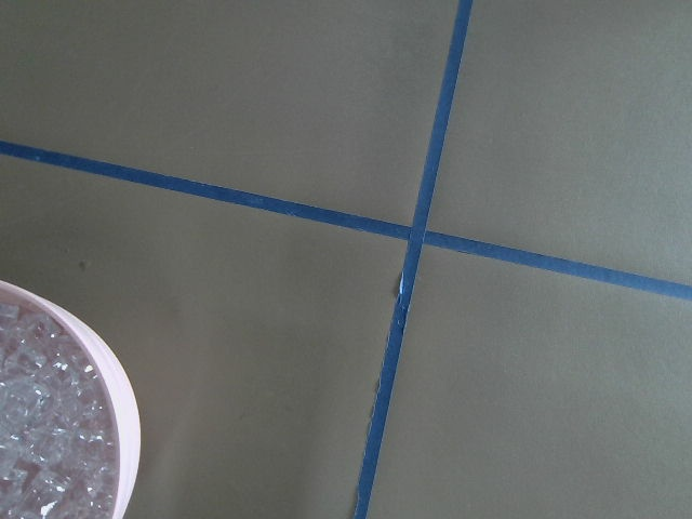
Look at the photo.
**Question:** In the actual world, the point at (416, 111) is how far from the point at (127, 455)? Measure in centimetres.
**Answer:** The point at (416, 111) and the point at (127, 455) are 29.6 cm apart.

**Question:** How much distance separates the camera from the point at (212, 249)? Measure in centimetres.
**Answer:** The point at (212, 249) sits 36.6 cm from the camera.

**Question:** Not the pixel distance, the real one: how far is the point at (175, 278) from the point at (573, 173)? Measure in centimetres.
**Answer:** Straight-line distance, the point at (175, 278) to the point at (573, 173): 30.2 cm.

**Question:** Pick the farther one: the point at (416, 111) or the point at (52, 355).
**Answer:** Of the two, the point at (416, 111) and the point at (52, 355), the farther is the point at (416, 111).

